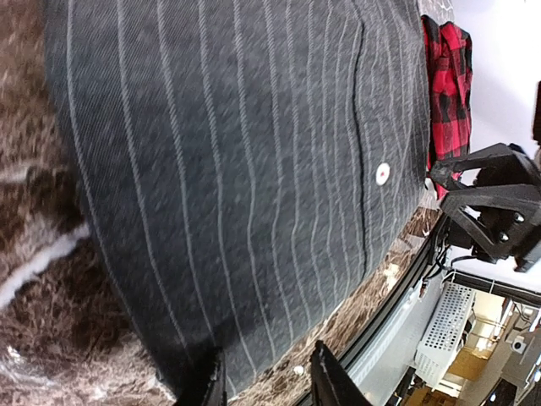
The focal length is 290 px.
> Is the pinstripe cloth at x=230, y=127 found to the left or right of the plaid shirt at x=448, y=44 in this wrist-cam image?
left
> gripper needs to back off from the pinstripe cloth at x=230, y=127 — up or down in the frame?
down
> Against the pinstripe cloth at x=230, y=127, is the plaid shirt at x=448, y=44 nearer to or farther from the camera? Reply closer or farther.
farther
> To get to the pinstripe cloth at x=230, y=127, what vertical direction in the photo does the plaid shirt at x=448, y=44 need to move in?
down
